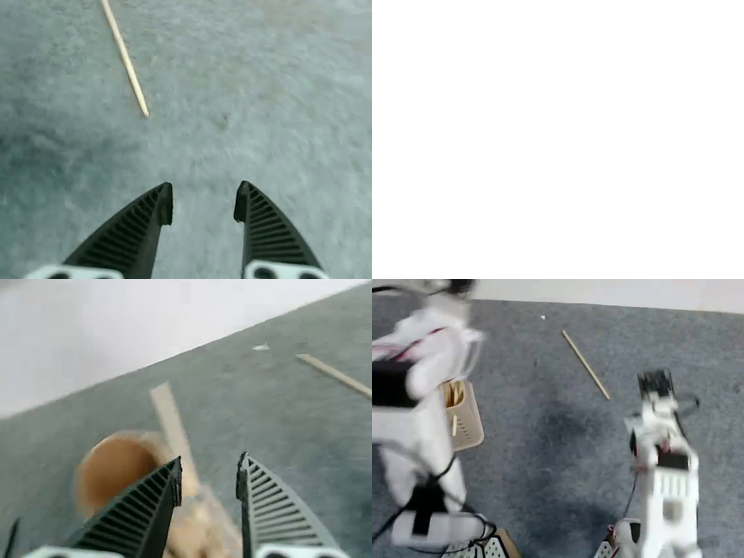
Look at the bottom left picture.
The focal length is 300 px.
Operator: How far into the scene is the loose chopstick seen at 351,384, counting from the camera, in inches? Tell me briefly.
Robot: The camera sees the loose chopstick seen at 351,384 at a depth of 15 inches.
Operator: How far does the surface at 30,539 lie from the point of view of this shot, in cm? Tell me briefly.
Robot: Along the camera's viewing axis, the surface at 30,539 is 43 centimetres out.
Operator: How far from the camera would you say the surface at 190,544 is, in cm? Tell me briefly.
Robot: From the lens, the surface at 190,544 is about 36 centimetres away.
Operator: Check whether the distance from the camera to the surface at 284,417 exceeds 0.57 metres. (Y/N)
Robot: N
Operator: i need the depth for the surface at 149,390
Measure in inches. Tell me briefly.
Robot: The camera sees the surface at 149,390 at a depth of 19 inches.
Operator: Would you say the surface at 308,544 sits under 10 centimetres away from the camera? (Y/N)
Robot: Y
